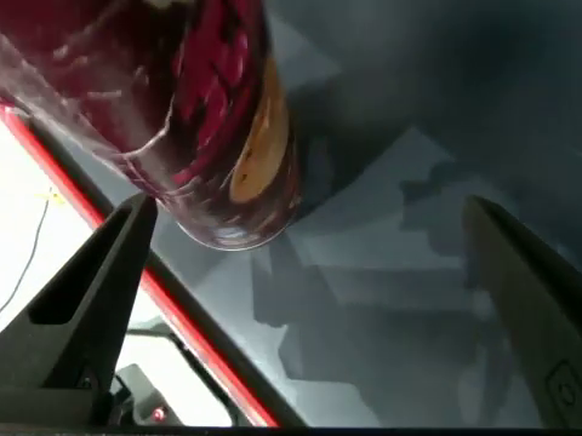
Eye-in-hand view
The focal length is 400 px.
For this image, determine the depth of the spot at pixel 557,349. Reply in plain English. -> Seen from the camera, the spot at pixel 557,349 lies at a depth of 0.081 m.
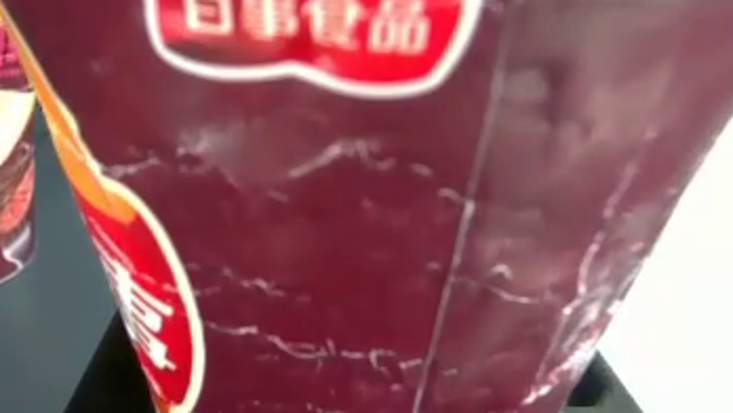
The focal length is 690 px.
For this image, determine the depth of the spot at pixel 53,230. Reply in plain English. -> Seen from the camera, the spot at pixel 53,230 lies at a depth of 0.360 m.
